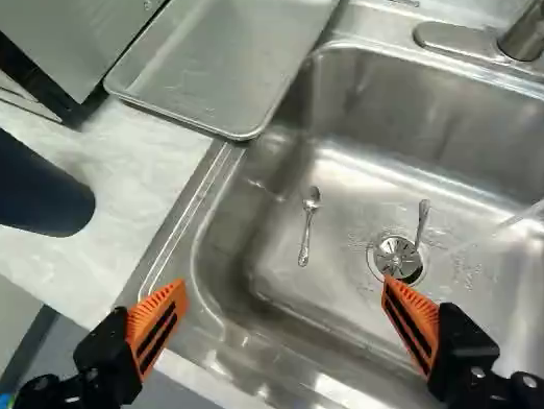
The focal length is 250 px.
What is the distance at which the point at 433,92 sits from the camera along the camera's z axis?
367 millimetres

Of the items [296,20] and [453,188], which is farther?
[453,188]

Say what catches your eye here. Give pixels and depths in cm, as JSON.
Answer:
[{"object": "sink", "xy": [356, 191], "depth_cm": 49.8}]

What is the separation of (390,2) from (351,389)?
20.52 inches

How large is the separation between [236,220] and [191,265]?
9.2 cm

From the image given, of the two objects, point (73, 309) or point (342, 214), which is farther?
point (342, 214)

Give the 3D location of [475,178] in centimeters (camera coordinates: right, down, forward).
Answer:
(36.8, -4.6, 43.5)

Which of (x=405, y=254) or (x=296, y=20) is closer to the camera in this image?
(x=296, y=20)

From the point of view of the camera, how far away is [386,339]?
0.40m

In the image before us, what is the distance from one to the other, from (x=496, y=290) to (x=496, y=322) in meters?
0.06

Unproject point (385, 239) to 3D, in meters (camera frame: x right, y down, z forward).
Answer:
(0.220, 0.069, 0.468)

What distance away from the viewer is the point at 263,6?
0.41 meters

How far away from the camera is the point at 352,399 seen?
0.20 meters

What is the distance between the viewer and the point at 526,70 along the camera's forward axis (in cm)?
31.1

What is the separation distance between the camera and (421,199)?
18.79 inches

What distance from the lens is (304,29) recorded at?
0.38 meters

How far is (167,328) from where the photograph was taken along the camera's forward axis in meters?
0.15

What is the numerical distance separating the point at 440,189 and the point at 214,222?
432 millimetres
